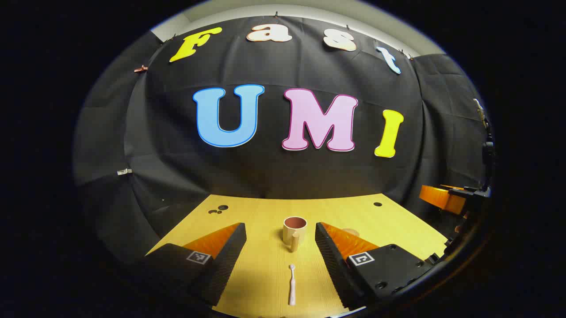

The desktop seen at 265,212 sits 0.595 m from the camera.
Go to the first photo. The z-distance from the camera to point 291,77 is 0.498 m.
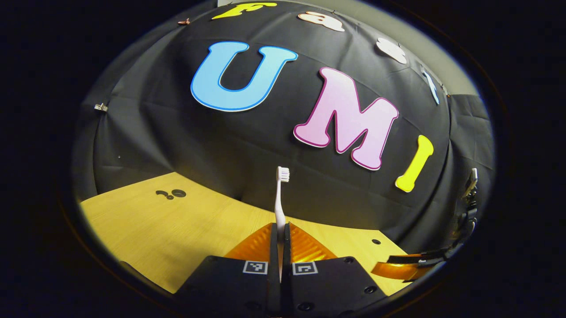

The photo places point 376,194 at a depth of 0.496 m.
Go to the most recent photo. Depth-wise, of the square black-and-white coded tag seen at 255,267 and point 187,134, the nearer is the square black-and-white coded tag seen at 255,267.
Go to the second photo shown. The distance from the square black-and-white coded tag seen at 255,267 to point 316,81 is 0.495 m.
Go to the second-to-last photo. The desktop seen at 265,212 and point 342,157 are 0.463 m apart.
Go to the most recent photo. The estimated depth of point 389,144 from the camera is 0.429 m.
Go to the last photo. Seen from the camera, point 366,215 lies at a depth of 0.536 m.
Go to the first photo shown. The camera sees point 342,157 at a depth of 0.639 m.
